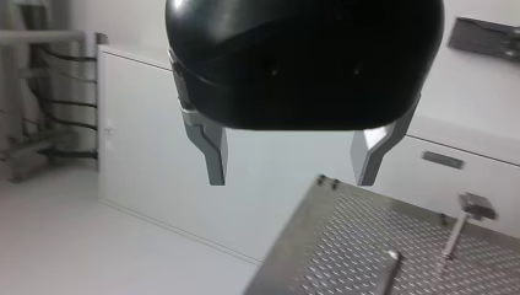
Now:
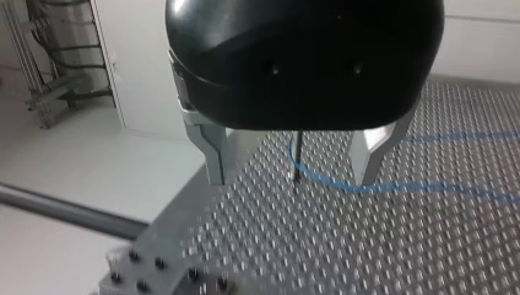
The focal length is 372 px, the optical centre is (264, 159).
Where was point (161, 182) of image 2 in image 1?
[130, 269]
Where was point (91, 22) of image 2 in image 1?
[93, 81]
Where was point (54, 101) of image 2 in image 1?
[32, 154]
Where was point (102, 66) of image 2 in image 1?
[94, 127]
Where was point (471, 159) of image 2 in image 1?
out of view
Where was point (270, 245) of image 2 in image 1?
out of view
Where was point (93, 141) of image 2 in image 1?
[63, 206]
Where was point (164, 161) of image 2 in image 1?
[139, 243]
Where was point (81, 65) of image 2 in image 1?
[71, 122]
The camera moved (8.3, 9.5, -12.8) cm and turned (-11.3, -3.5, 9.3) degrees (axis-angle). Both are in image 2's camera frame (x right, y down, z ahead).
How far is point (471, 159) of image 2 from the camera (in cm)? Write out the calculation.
Match in image 1: out of view, so can't triangulate
Depth ≈ 54.7 cm
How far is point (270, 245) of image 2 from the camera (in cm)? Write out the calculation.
Match in image 1: out of view, so can't triangulate
Depth ≈ 40.7 cm
